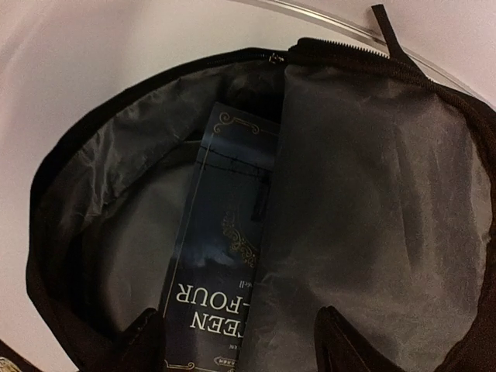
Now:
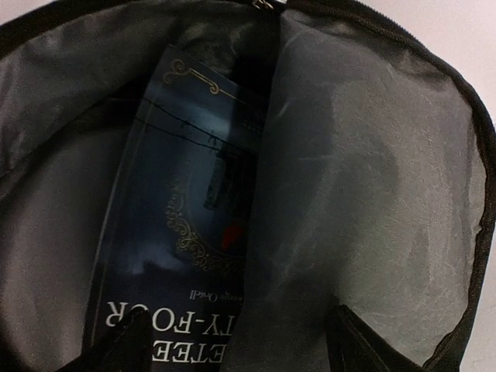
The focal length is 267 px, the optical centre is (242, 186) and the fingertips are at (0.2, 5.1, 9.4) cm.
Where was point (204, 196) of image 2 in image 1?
[251, 212]
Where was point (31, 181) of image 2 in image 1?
[131, 205]
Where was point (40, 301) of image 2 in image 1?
[134, 285]
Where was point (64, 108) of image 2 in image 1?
[148, 156]
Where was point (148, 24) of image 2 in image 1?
[199, 87]
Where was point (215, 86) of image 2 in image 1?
[256, 128]
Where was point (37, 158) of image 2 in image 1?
[134, 189]
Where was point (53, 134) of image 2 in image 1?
[143, 173]
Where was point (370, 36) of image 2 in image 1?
[356, 72]
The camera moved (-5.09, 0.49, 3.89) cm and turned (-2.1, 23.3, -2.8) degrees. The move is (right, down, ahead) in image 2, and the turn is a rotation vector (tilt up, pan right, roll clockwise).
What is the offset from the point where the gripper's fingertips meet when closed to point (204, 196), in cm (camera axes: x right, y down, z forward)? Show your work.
Match in image 1: (251, 212)
Lens distortion: small
Without the rotation = (251, 212) rotated by (2.1, -23.3, 2.8) degrees = (137, 201)
Parallax in x = 137 - 204 = -67 px
Pixels from centre = 137 - 242 = -105 px
Depth = (focal length * move right - pixels from centre * move ahead) / parallax = (267 * (-5.09) - (-105) * 3.89) / (-67) = (-1359.03 - (-408.45)) / (-67) = -950.58 / (-67) = 14.2 cm
Right of the camera = (x - centre x) * depth / focal length = (204 - 242) * 14.2 / 267 = -2.0 cm
Down from the camera = (y - centre y) * depth / focal length = (196 - 186) * 14.2 / 267 = 0.5 cm
From the fingertips = (right, down, depth) - fingertips = (-2.0, 0.5, 14.2) - (0.2, 5.1, 9.4) = (-2.2, -4.6, 4.8) cm
If I closed now, would that point be between the fingertips? no
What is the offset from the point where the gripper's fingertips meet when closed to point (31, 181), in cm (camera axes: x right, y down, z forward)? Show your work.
Match in image 1: (131, 205)
Lens distortion: too large to triangulate
Depth ~ 11.3 cm
Right of the camera ~ -11.4 cm
Down from the camera ~ -0.3 cm
From the fingertips = (right, down, depth) - fingertips = (-11.4, -0.3, 11.3) - (0.2, 5.1, 9.4) = (-11.6, -5.4, 1.9) cm
If I closed now, would that point be between the fingertips? no
